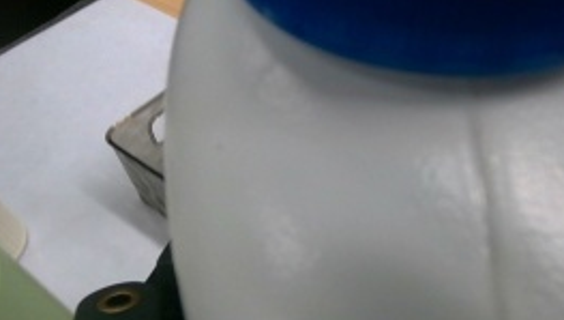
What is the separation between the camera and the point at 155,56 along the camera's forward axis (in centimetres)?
52.2

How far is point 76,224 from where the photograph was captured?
38.9cm

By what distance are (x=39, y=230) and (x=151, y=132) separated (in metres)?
0.127

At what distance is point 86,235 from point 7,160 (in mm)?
120

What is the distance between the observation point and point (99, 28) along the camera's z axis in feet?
1.827

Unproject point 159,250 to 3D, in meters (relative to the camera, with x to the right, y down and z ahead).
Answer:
(-0.094, 0.070, 0.369)

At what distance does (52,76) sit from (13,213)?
0.554 feet

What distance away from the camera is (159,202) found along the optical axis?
0.368 metres

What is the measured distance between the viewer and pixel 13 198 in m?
0.409

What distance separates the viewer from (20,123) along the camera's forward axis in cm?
46.5

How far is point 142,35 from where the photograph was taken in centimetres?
54.7

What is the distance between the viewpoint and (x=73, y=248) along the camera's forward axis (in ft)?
1.230

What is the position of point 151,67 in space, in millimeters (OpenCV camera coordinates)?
(-135, -96, 510)

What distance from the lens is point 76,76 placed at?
0.506 meters

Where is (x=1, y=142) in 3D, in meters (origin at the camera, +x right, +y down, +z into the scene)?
(-0.253, -0.015, 0.450)
